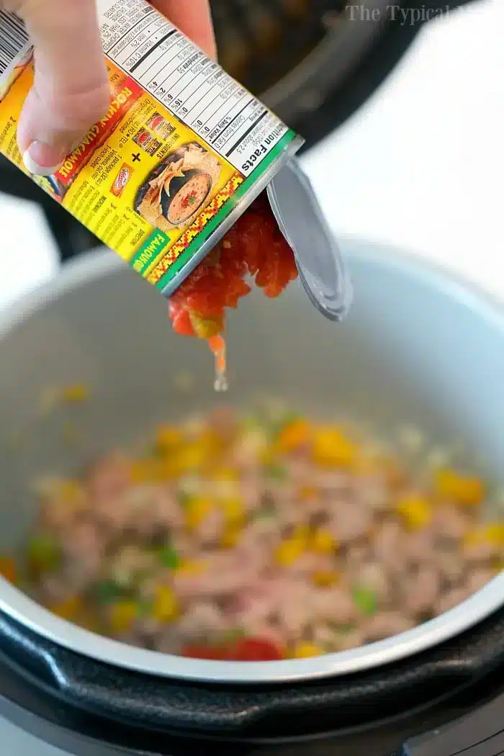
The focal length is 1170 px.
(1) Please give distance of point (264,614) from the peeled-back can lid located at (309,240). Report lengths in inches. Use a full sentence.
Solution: The Euclidean distance from point (264,614) to the peeled-back can lid located at (309,240) measures 6.9 inches.
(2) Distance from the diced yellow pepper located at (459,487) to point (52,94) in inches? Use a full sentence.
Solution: The diced yellow pepper located at (459,487) lies at a distance from point (52,94) of about 11.8 inches.
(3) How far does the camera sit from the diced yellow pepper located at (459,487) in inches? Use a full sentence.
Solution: The diced yellow pepper located at (459,487) is at a depth of 21.7 inches.
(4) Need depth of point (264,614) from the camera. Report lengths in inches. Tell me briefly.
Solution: The camera is separated from point (264,614) by 19.5 inches.
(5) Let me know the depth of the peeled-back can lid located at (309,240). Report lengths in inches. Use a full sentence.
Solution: The peeled-back can lid located at (309,240) appears at a camera distance of 15.8 inches.
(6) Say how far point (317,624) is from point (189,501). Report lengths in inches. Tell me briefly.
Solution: The distance from point (317,624) to point (189,501) is 4.1 inches.
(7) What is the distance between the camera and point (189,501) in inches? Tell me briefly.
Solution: Along the camera's viewing axis, point (189,501) is 22.3 inches out.
